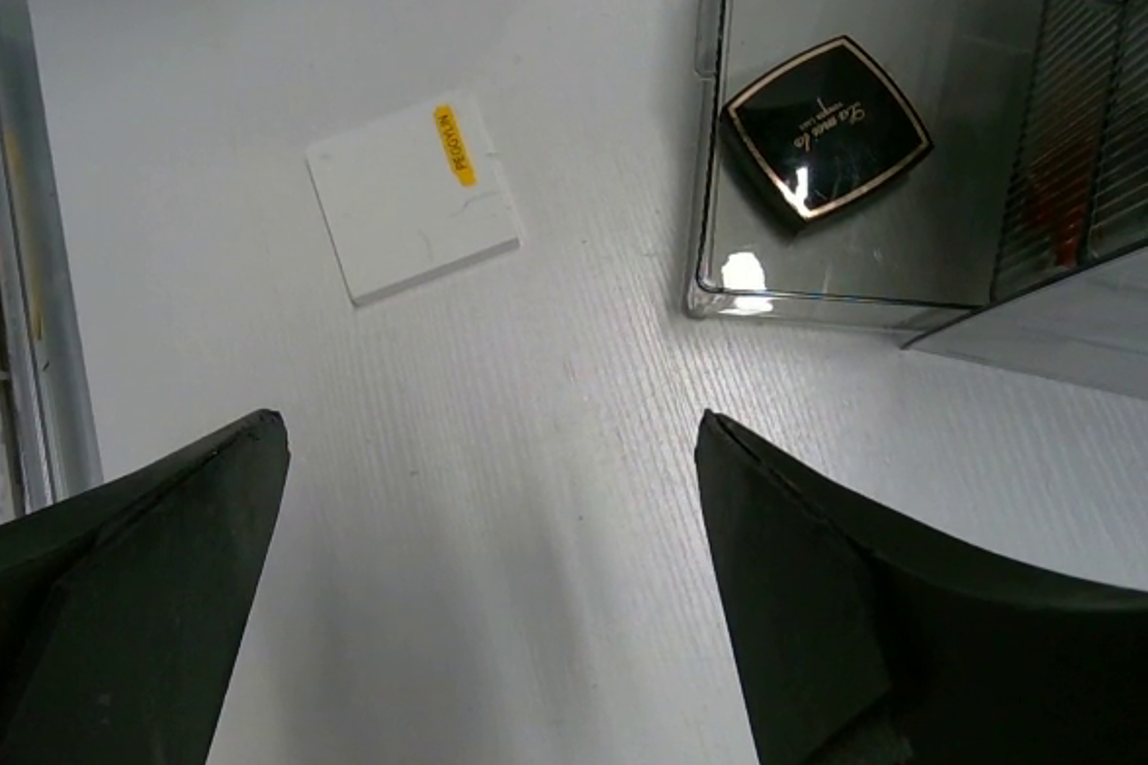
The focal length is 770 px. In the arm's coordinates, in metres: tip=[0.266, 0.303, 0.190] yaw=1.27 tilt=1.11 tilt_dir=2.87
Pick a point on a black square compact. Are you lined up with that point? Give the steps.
Black square compact: at (824, 130)
Where the gripper would land if it went straight down: (532, 478)
Error right in the image ≈ 0.119 m
Error up in the image ≈ 0.139 m
Image right, in the arm's axes = (cos(yaw), sin(yaw)) = (cos(1.27), sin(1.27)) = (0.296, 0.955)
Image up, in the arm's axes = (-sin(yaw), cos(yaw)) = (-0.955, 0.296)
Move = error right × image right + error up × image up = 0.119 × (0.296, 0.955) + 0.139 × (-0.955, 0.296) = (-0.098, 0.155) m
Target = tip + move = (0.266, 0.303) + (-0.098, 0.155) = (0.168, 0.458) m
Distance to move = √((-0.098)² + 0.155²) = 0.183 m
Lined up (within 0.02 m)? 0.183 ≥ 0.02, so no
